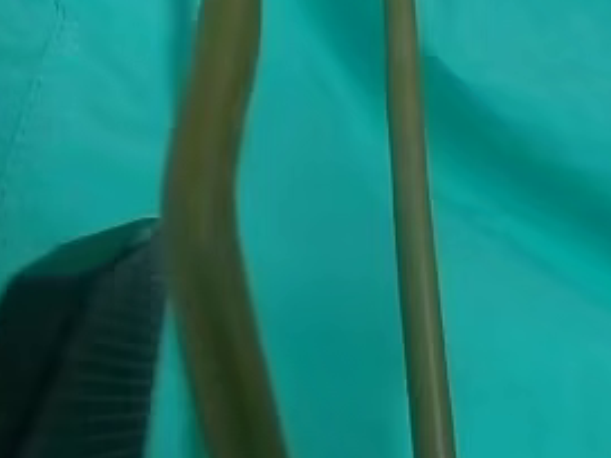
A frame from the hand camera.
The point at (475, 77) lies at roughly 16.4 centimeters from the camera.
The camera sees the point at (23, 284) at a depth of 8.2 centimeters.
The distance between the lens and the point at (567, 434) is 15.2 centimeters.
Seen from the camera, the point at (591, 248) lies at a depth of 16.8 centimeters.
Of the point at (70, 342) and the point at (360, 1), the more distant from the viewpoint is the point at (360, 1).
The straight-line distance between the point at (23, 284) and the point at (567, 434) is 10.4 centimeters.
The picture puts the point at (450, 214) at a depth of 16.4 centimeters.
